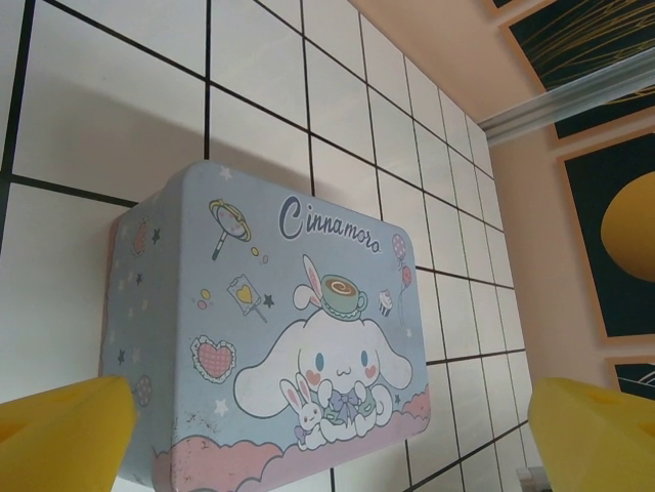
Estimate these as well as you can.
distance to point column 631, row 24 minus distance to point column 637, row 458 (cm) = 51
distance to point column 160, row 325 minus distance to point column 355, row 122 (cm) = -26
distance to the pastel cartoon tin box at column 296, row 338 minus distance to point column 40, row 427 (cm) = 11
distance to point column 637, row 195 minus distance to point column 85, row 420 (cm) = 56
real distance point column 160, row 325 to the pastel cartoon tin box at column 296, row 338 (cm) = 6
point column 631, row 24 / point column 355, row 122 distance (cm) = 48
